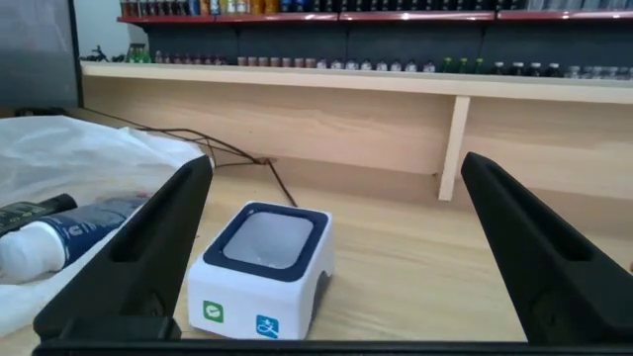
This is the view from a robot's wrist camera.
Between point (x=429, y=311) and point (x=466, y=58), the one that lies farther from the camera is point (x=466, y=58).
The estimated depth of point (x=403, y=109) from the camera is 559 mm.
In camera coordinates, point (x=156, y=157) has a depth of 458 mm.
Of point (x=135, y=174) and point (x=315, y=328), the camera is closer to point (x=315, y=328).
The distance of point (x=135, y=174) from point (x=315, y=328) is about 368 mm.
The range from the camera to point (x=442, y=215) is 450 mm.
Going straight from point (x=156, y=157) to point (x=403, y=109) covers 403 mm.
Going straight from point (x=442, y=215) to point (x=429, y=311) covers 188 mm.
